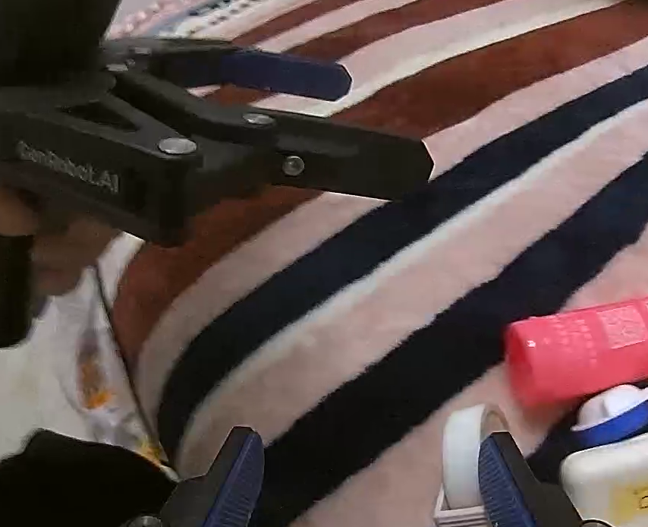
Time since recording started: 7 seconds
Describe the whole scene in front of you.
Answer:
A plush blanket with pink, brown, white and dark navy stripes is spread across the view. A hand holds a black gripper at the upper left, while a pinkish-red cylindrical item, a white roll and some white and blue containers sit at the lower right. My own two gripper fingers show along the bottom edge.
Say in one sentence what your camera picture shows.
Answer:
A striped, soft-looking blanket fills most of the view, with another black gripper held over it and a few small items at the lower right.
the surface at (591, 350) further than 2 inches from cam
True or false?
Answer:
true
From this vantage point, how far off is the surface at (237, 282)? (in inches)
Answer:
9.4 inches
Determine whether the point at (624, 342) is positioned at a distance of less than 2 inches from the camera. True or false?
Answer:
false
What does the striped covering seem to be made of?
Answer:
It seems to be made of soft, plush fabric.
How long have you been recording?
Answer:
I have been recording for 7 seconds.
